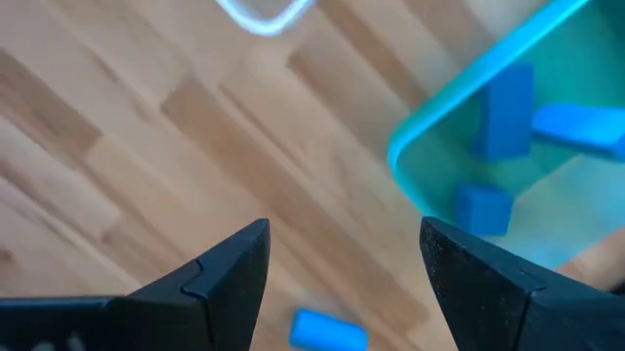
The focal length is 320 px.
Which side of the image is free of the small blue block at (502, 144), right or left? Left.
Of two statements, 'the teal bin at (564, 184) is left of the centre' and 'the teal bin at (564, 184) is right of the centre', which is false, the second or the first? The first.
